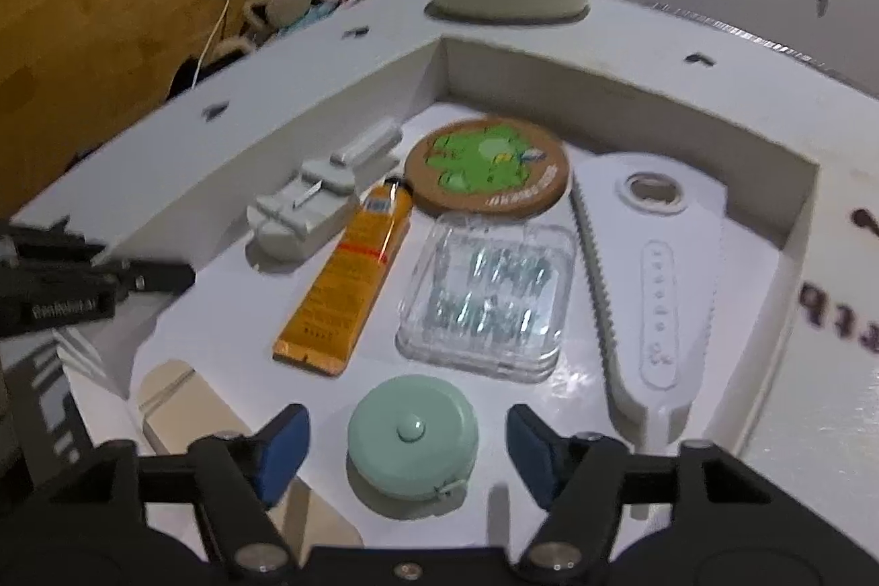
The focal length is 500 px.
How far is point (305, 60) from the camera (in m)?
0.463
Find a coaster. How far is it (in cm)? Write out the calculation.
Pixel: (492, 164)
Edges: (406, 163), (568, 170)
Span in pixels = √((568 - 406)² + (170 - 163)²) = 162 px
Real span ≈ 9.6 cm
Depth = focal length · real span / span in pixels = 500 · 9.6 / 162 = 29.6 cm
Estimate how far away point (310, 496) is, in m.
0.168
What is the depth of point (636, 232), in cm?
22.3
